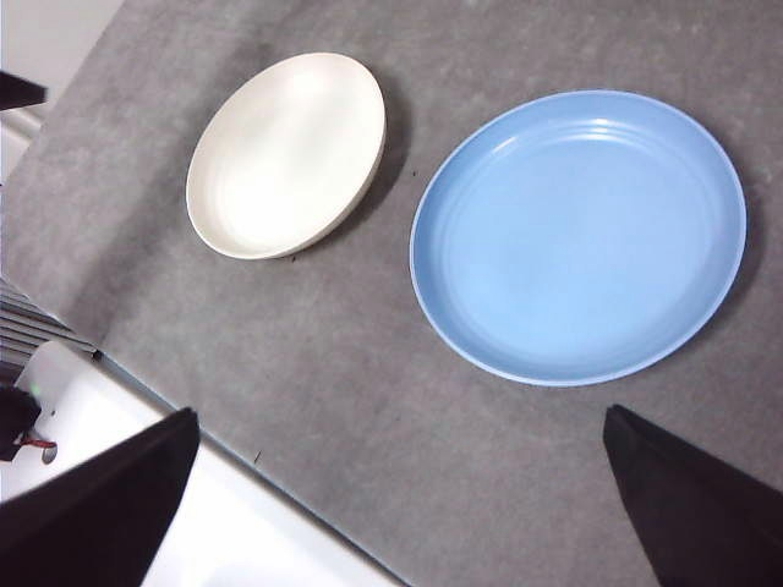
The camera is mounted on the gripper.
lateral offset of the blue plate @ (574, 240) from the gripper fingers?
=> Looks like 11.1 centimetres to the right.
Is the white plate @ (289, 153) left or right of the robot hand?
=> Left!
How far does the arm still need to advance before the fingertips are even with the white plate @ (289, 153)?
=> Roughly 40.6 centimetres.
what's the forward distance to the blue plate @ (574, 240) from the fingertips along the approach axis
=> 24.0 centimetres from the fingertips.
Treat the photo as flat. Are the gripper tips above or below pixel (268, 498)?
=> The gripper tips appear above pixel (268, 498) in the photo.
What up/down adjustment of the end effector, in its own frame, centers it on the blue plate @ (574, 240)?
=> The gripper should go 2.5 centimetres down.
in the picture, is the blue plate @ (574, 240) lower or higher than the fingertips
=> In the picture, the blue plate @ (574, 240) appears higher than the fingertips.
